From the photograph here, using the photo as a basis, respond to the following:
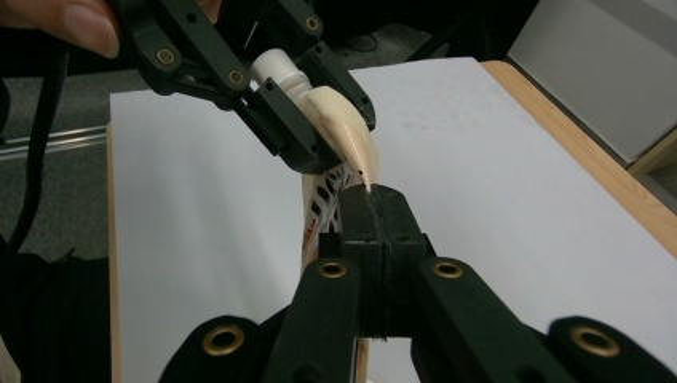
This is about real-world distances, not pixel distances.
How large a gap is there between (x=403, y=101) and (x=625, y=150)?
4.177ft

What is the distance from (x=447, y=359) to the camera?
6.0cm

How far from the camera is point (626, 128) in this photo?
1.244 m

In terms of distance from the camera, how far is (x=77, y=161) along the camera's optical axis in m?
1.118

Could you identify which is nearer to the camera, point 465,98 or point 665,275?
point 665,275

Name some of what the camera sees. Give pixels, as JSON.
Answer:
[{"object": "cream film", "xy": [352, 133]}]

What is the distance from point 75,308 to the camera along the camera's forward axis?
32.7cm

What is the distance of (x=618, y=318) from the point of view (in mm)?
300

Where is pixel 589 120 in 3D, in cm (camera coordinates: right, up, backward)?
(99.1, 27.8, -135.2)

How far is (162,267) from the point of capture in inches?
10.99

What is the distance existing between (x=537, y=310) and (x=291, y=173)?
0.256m

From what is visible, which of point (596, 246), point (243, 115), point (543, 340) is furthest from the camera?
point (596, 246)

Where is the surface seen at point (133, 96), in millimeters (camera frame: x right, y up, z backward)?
(-236, 109, -397)

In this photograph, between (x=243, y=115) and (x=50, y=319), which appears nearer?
(x=243, y=115)

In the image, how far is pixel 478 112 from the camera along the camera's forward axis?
17.83 inches

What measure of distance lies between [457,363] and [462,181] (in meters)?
0.345

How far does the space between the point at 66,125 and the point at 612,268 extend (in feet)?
5.046

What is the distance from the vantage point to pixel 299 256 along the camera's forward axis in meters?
0.300
